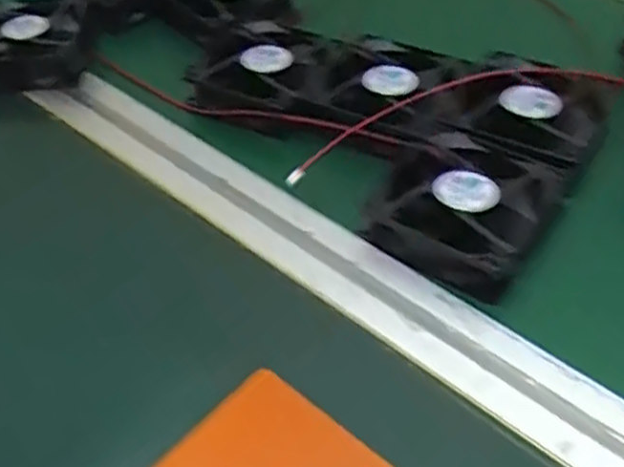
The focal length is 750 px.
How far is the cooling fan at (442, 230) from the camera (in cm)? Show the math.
Endpoints: (393, 162), (536, 245)
Physical span ≈ 8.4 cm
Span in pixels = √((536 − 393)² + (245 − 162)²) = 165 px
Depth = focal length × physical span / span in pixels = 750 × 8.4 / 165 = 38.2 cm
